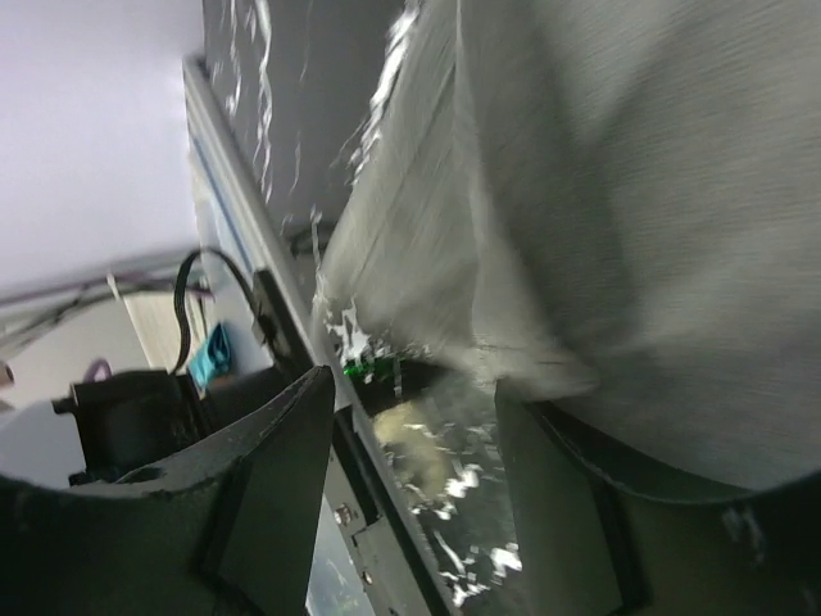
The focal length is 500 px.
### In this picture, the grey cloth at (583, 217) is left of the gripper or right?
right

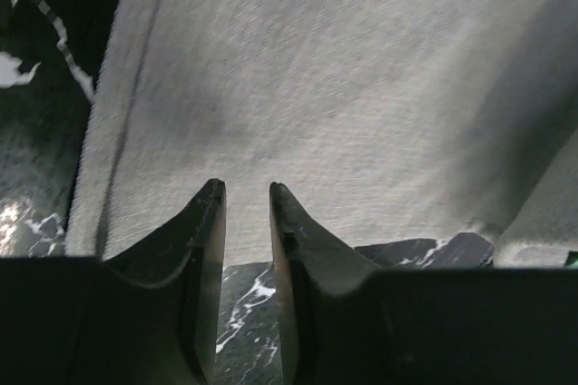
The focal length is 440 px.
### In this picture, the grey cloth at (376, 38) is left of the gripper or right?
right

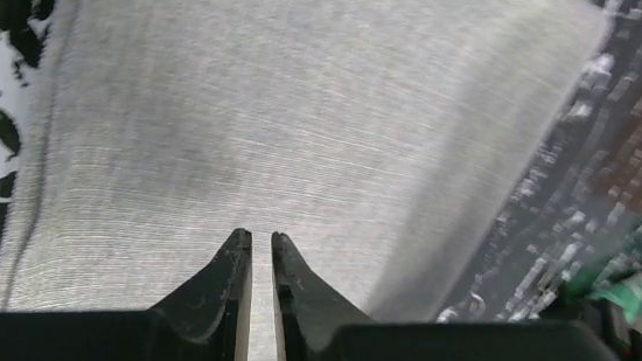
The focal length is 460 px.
### In this picture, the grey cloth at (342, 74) is left of the gripper or right?
right

